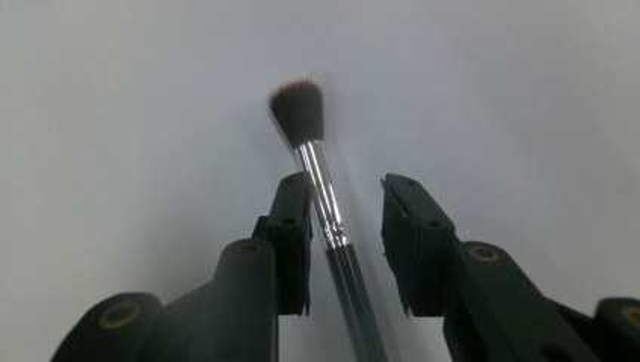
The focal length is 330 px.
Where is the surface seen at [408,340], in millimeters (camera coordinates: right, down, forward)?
(37, 66, 135)

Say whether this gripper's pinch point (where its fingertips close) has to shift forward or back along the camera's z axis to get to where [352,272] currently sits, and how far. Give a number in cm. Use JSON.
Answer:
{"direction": "forward", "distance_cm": 1.8}

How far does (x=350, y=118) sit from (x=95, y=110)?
0.440 feet

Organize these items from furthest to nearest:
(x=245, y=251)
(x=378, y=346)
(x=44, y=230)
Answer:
1. (x=44, y=230)
2. (x=378, y=346)
3. (x=245, y=251)

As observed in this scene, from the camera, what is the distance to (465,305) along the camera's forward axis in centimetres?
6.1

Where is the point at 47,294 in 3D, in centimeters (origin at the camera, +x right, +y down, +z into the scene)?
(-13.1, 5.5, 15.7)

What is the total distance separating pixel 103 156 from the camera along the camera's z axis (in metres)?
0.17

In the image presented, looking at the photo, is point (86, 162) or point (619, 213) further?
point (86, 162)

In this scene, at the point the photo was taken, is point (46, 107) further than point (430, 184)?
Yes

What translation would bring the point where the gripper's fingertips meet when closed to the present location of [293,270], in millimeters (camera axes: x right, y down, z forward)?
(-15, 13, -40)

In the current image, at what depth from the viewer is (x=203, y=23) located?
173 millimetres

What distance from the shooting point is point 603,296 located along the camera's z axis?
12.9cm

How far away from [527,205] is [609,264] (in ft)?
0.12

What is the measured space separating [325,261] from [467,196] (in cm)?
6.8

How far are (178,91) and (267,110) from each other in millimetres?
49

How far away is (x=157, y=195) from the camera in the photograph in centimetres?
15.9

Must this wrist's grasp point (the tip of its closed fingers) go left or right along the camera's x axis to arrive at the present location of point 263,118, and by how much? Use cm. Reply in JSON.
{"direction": "left", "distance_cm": 3.6}

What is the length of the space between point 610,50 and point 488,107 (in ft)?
0.19

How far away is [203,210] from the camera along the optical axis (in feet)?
0.51

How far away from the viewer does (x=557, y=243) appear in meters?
0.14

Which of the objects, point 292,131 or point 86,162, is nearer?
point 292,131

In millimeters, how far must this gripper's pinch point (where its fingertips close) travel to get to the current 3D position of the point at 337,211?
23

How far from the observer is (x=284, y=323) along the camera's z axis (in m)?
0.14

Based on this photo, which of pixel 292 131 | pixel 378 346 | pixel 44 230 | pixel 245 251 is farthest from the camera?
pixel 44 230

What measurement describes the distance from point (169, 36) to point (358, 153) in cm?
11.9

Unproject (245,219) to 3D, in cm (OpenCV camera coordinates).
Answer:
(-3.4, 1.8, 15.2)

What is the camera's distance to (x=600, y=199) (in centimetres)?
13.5
